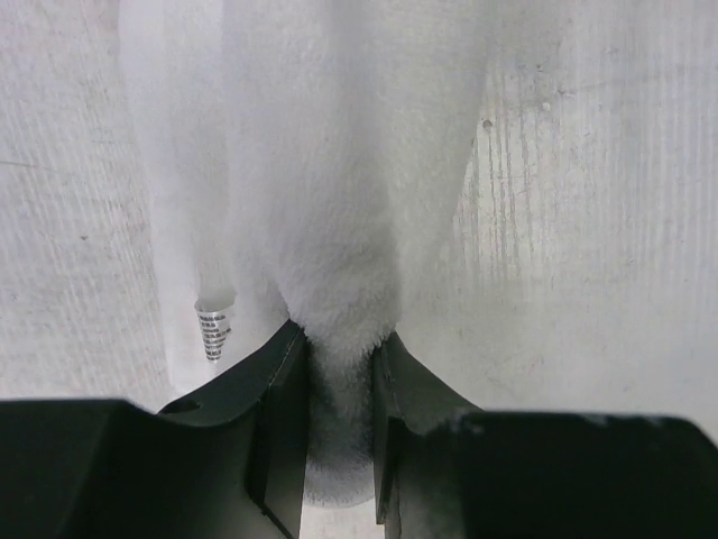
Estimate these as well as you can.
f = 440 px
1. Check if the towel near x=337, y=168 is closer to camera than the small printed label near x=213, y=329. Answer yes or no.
Yes.
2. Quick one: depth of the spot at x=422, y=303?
17.8cm.
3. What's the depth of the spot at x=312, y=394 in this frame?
12.2cm.
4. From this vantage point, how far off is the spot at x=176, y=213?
16.8cm.
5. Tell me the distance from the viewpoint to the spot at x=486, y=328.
18.1cm.
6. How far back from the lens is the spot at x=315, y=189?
12.4cm.
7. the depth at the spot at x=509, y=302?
17.7cm.
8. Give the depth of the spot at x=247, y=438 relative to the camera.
6.4cm.
